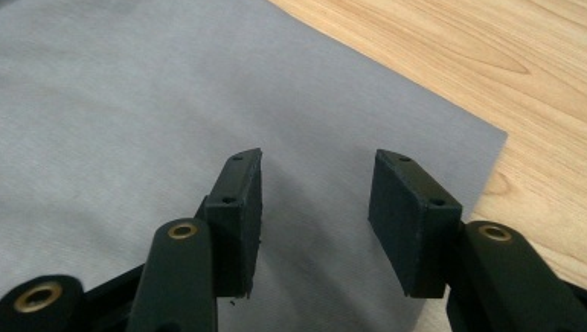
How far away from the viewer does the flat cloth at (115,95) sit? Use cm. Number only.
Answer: 14.4
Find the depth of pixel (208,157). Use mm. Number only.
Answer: 131
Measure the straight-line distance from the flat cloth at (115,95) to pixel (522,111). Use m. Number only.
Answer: 0.180
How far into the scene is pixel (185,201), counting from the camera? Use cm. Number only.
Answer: 12.1
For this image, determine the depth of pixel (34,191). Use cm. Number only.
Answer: 12.2
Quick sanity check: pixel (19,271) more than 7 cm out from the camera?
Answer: Yep.
